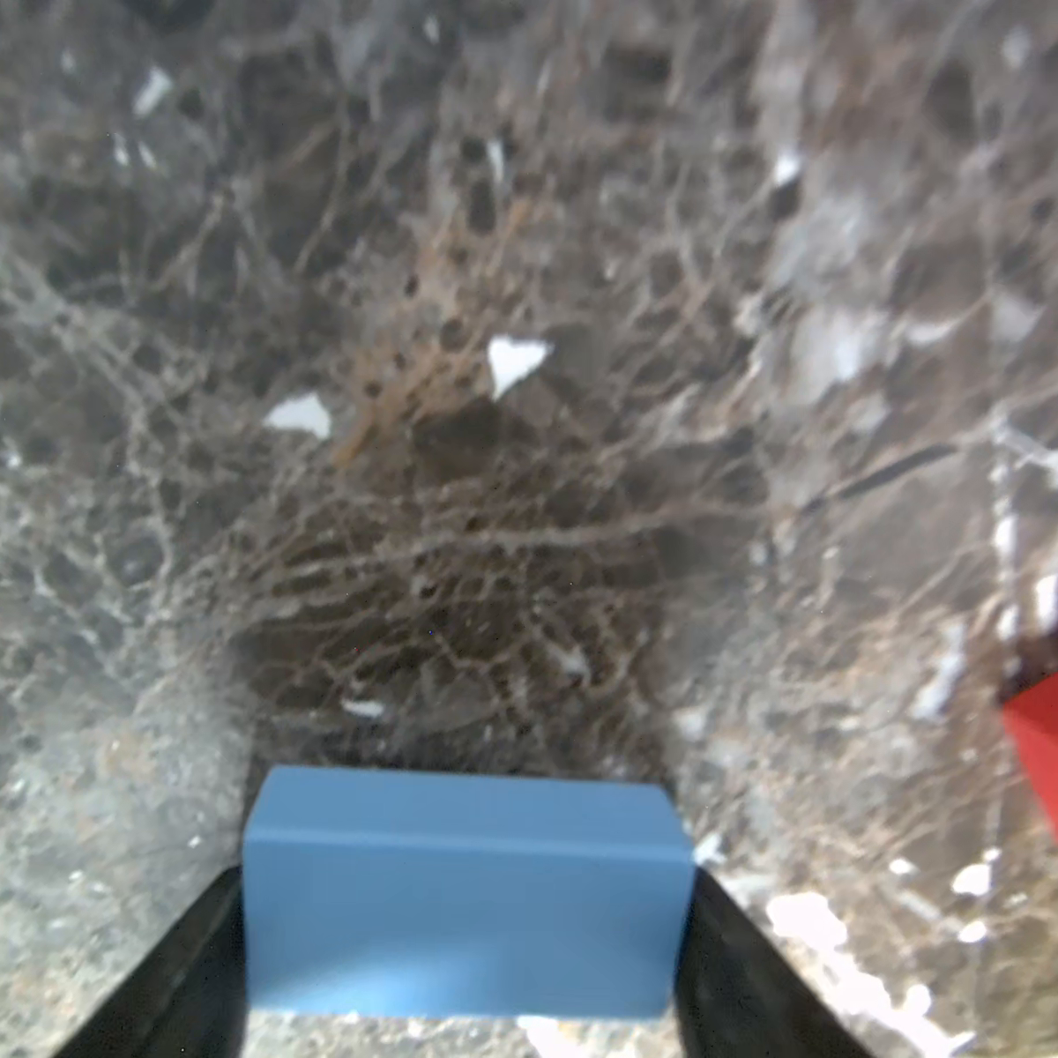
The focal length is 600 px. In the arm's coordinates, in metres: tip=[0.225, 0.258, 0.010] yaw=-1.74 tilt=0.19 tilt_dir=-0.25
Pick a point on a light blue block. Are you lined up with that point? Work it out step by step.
Light blue block: at (436, 894)
Spot straight below the gripper: (464, 878)
Gap right in the image ~ -0.004 m
Gap up in the image ~ 0.011 m (measured in the arm's xy plane; from this camera angle, the point appears below the landing spot)
Image right, in the arm's axes = (cos(yaw), sin(yaw)) = (cos(-1.74), sin(-1.74)) = (-0.168, -0.986)
Image up, in the arm's axes = (-sin(yaw), cos(yaw)) = (0.986, -0.168)
Move = gap right * image right + gap up * image up = -0.004 * (-0.168, -0.986) + 0.011 * (0.986, -0.168) = (0.012, 0.002) m
Goal = tip + move = (0.225, 0.258) + (0.012, 0.002) = (0.237, 0.260) m
Length of the move = sqrt(0.012**2 + 0.002**2) = 0.012 m
Lined up (within 0.02 m)? 0.012 < 0.02, so yes
